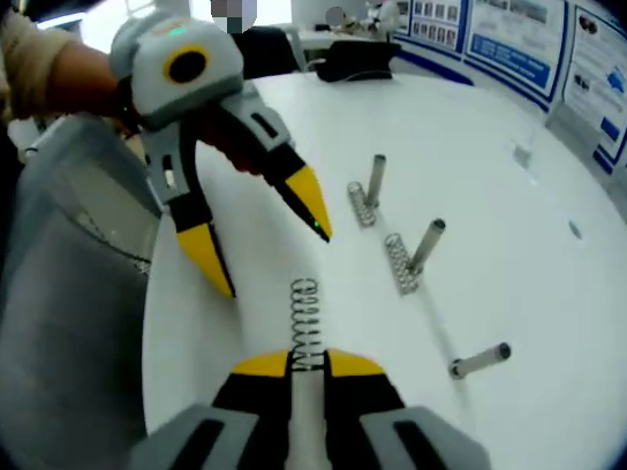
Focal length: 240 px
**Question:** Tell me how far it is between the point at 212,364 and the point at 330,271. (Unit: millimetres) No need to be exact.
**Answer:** 119

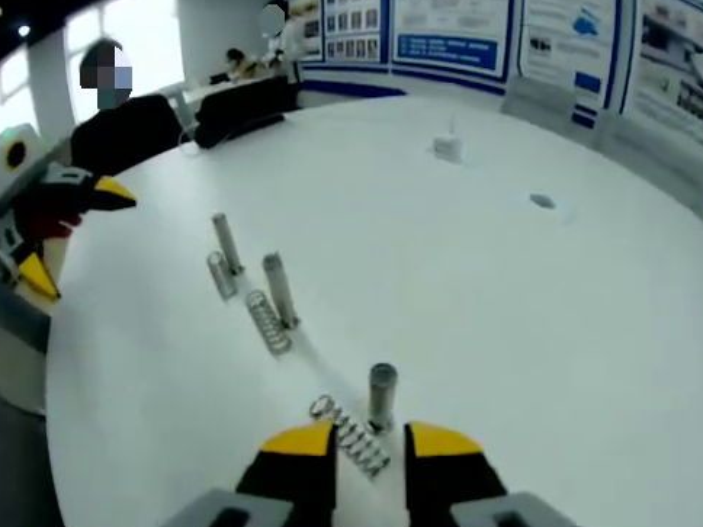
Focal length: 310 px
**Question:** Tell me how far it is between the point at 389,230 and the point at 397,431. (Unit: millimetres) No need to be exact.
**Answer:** 195

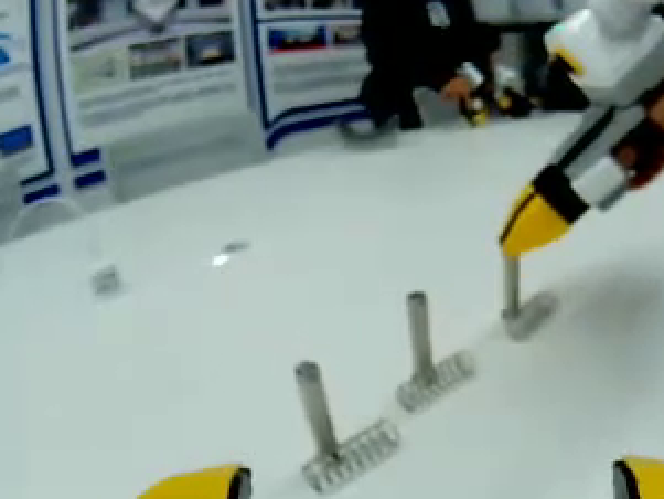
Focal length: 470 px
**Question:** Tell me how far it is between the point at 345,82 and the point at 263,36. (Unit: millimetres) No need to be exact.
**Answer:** 591

